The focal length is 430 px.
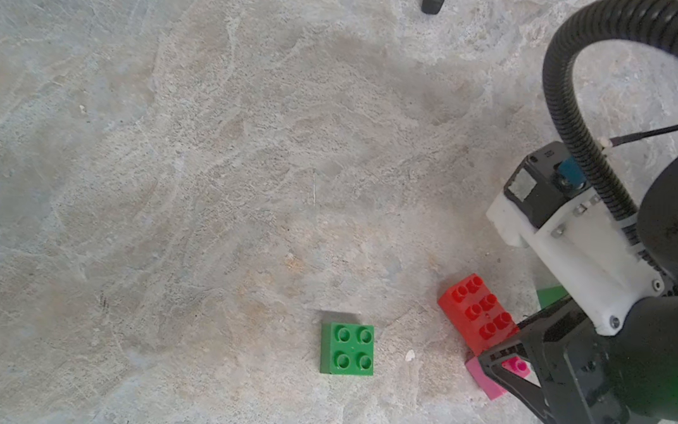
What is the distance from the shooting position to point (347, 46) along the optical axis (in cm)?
35.1

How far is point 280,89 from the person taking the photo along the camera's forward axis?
0.32 m

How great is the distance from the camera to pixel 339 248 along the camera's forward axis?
30.3 centimetres

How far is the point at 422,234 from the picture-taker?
0.33 meters

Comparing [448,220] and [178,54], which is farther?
[448,220]

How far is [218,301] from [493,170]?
9.93 inches

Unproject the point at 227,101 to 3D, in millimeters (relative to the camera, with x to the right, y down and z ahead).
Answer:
(-78, -69, 302)

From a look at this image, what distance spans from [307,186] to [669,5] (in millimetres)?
228

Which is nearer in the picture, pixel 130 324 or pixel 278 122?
pixel 130 324

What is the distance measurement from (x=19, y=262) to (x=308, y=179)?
18.0cm

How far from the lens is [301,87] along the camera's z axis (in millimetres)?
327

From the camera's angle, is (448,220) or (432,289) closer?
(432,289)

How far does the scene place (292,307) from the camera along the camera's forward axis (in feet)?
0.92

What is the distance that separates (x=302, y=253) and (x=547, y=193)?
0.15 m

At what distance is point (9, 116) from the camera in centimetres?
25.0

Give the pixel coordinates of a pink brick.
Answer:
(481, 378)

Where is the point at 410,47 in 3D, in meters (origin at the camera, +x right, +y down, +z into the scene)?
(0.059, -0.125, 0.375)

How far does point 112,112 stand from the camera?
272 mm
